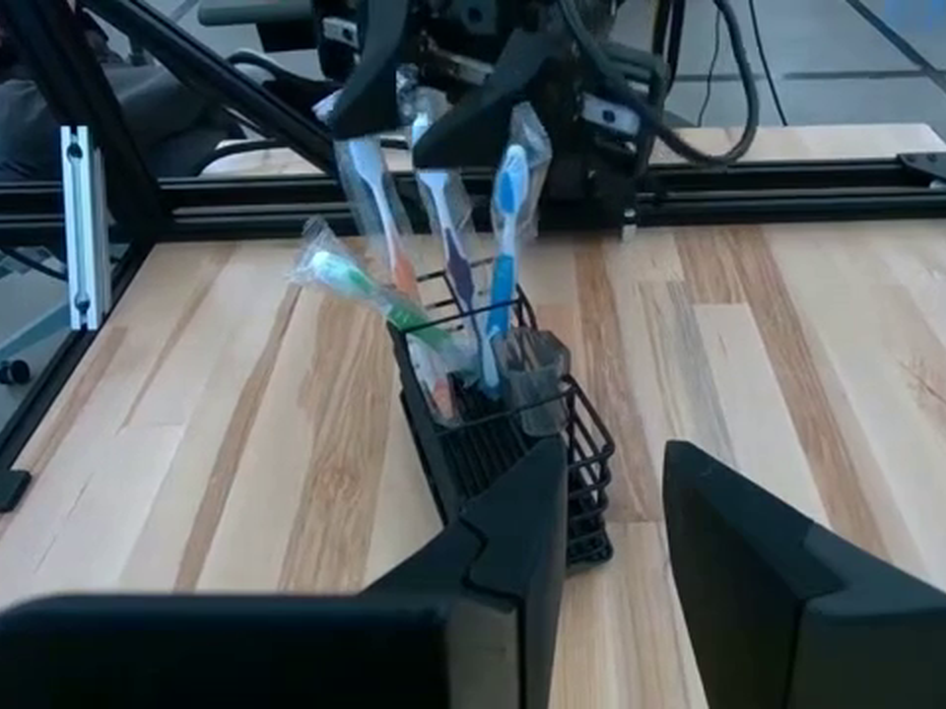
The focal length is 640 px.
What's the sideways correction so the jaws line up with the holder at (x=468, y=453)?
Best guess: 5.5 cm to the left.
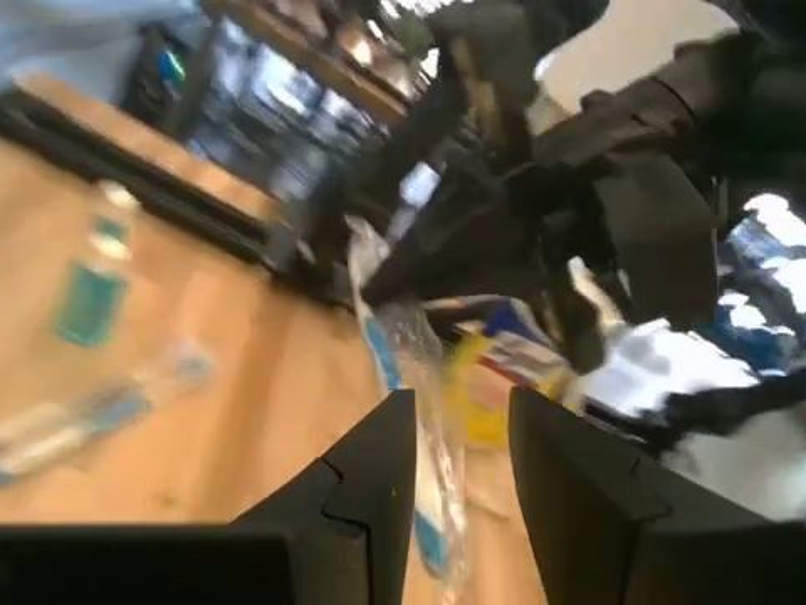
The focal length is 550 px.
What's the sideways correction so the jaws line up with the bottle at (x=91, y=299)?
Best guess: 25.3 cm to the left.
